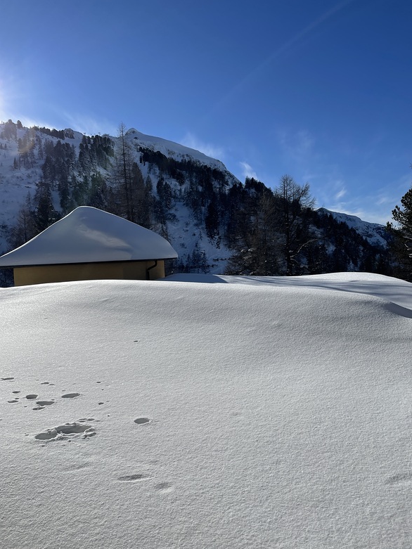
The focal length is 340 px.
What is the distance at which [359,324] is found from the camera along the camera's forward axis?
3931 millimetres

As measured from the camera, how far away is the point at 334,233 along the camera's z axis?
4669cm

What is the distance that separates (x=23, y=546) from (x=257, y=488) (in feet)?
3.07

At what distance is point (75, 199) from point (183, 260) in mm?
23645

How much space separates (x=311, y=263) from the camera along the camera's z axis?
28141 millimetres

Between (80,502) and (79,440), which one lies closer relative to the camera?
(80,502)

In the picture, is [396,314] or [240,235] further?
[240,235]

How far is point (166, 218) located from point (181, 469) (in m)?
78.1

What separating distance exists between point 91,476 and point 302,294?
3918 millimetres

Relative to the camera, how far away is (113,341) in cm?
348

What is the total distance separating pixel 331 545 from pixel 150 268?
1222cm

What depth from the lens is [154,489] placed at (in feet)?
4.85

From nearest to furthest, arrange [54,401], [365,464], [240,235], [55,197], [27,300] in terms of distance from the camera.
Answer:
[365,464], [54,401], [27,300], [240,235], [55,197]

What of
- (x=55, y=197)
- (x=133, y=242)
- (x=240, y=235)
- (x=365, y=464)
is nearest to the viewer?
(x=365, y=464)

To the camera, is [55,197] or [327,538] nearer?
[327,538]

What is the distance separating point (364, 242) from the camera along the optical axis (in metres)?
59.0

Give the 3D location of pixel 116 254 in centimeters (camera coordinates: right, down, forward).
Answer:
(-316, -70, 1183)

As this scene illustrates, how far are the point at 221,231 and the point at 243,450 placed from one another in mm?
75451

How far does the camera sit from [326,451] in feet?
5.78

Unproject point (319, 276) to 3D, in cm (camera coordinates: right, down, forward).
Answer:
(474, 8, 1399)

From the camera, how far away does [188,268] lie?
60220 mm

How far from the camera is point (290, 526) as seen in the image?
1296 mm

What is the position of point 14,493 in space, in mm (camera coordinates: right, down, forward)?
(-824, 940, 1441)
